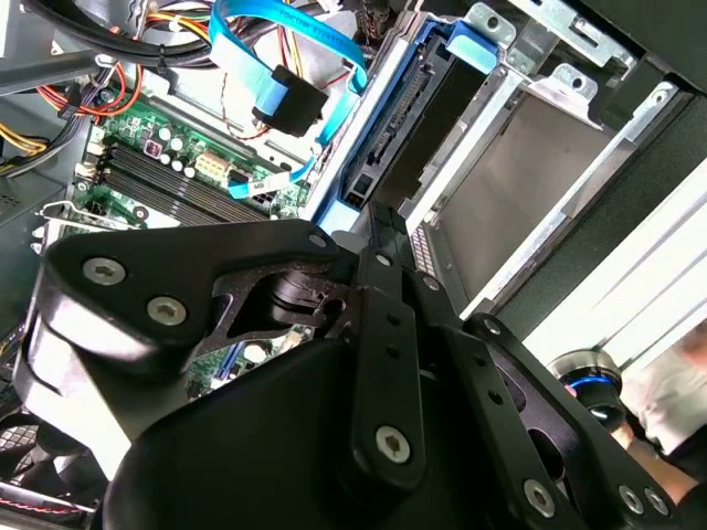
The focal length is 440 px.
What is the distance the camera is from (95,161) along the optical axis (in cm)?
28.8

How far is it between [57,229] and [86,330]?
0.301 metres

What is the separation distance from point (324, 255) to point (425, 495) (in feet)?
0.196

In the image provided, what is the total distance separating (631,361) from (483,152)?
0.860ft

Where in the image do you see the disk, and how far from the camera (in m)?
[402,122], 0.159 m

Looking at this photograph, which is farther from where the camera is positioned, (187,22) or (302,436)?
(187,22)

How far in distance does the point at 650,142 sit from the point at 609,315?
0.294 m

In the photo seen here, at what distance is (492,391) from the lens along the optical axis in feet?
0.286

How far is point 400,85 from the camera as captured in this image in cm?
15.7

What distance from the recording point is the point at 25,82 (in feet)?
0.676

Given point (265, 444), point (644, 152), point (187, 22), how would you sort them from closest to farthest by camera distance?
point (265, 444) → point (644, 152) → point (187, 22)

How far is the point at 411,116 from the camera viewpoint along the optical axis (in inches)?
6.22

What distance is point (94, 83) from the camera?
0.267 m

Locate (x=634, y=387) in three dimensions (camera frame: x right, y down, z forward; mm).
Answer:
(263, 116, 403)

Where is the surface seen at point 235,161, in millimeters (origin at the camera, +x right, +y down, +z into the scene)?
(-82, -71, 307)

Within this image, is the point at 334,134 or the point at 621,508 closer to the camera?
the point at 621,508

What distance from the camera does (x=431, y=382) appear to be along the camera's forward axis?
0.305ft

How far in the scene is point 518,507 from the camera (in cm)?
6.5
